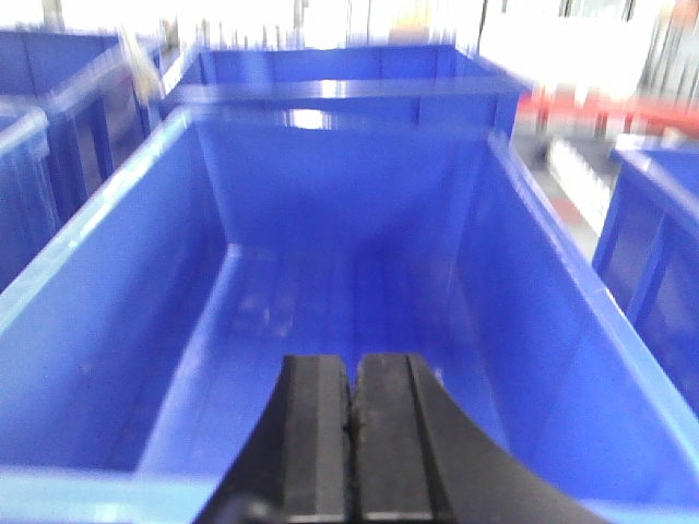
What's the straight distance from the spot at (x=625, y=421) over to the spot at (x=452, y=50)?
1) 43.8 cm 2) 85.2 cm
2) 85.2 cm
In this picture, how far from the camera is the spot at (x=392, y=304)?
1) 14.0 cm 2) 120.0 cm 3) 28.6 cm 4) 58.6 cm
4) 58.6 cm
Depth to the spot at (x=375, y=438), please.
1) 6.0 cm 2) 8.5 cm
2) 8.5 cm
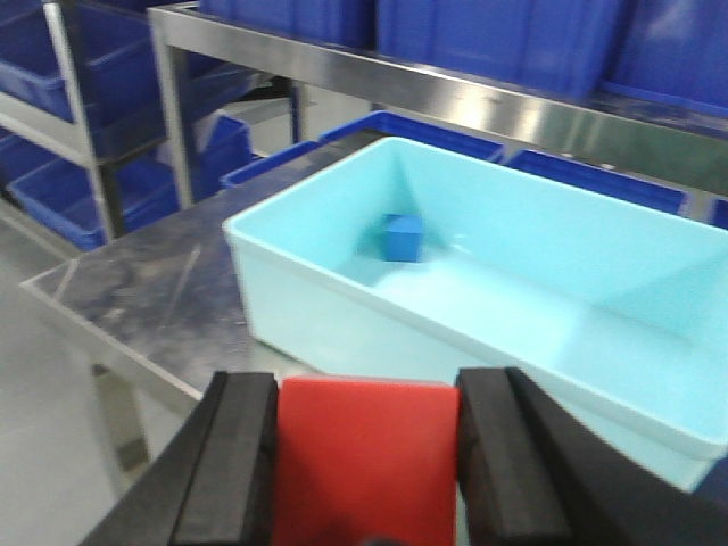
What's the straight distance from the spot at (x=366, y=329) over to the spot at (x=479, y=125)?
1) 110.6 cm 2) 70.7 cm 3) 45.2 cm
3) 45.2 cm
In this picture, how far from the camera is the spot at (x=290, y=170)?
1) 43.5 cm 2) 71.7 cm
2) 71.7 cm
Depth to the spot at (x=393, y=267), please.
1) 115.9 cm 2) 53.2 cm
2) 53.2 cm
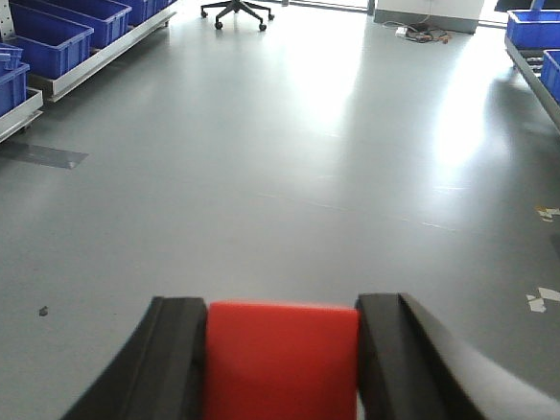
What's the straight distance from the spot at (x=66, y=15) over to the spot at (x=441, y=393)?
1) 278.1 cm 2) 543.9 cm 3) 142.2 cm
1) 278.1 cm
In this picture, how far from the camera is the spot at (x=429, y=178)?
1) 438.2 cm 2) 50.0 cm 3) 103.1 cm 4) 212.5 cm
4) 212.5 cm
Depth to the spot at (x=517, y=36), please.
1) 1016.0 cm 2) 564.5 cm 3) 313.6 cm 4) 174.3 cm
3) 313.6 cm
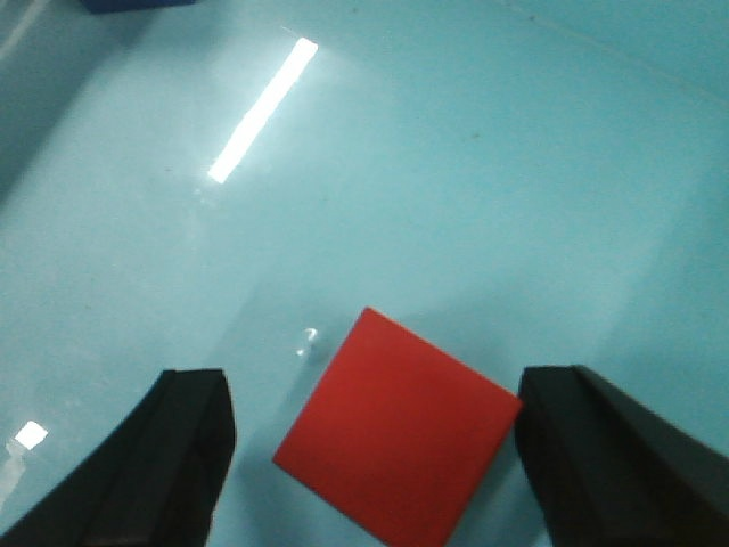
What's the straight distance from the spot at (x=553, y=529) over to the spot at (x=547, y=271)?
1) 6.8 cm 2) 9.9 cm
1) 6.8 cm
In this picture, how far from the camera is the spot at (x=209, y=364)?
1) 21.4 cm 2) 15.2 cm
2) 15.2 cm
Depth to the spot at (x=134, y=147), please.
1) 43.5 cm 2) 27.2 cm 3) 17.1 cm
3) 17.1 cm
